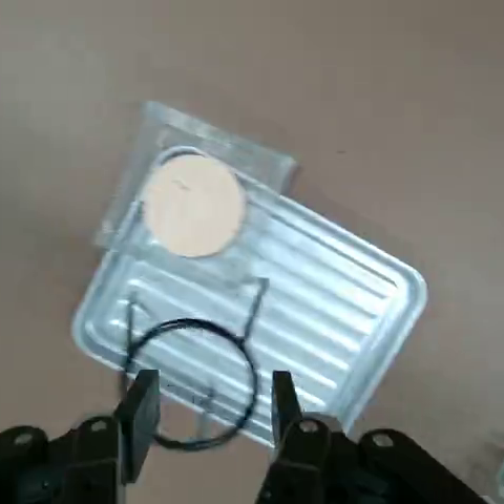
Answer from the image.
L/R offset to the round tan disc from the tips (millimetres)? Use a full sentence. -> I need to move sideways to line up with the round tan disc, and the move is 33 mm left.
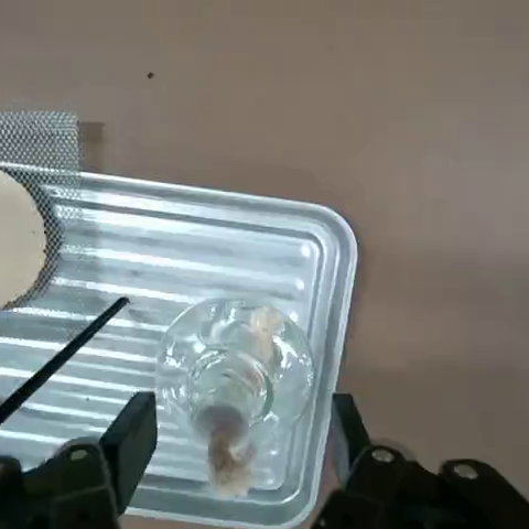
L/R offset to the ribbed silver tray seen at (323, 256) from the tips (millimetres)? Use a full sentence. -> I need to move sideways to line up with the ribbed silver tray seen at (323, 256), and the move is 38 mm right.
